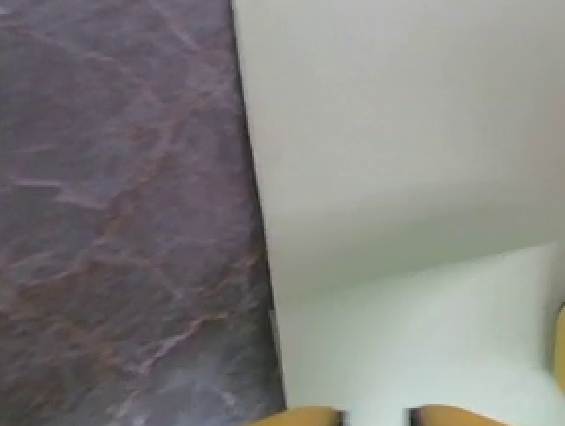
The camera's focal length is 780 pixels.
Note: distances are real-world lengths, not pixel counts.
Give an estimate of the distance between the spot at pixel 371,271 and the spot at pixel 457,284. Tell me briefly.
=> About 0.020 m apart.
Would you say the spot at pixel 170,133 lies more than 0.2 m from where the camera is?
=> No.
distance from camera to the spot at pixel 16,156? Tell me briefly.
=> The camera is 0.109 m from the spot at pixel 16,156.
Tell me the distance from the viewpoint to the spot at pixel 52,310. Tell me briefly.
=> 0.113 m from the camera.
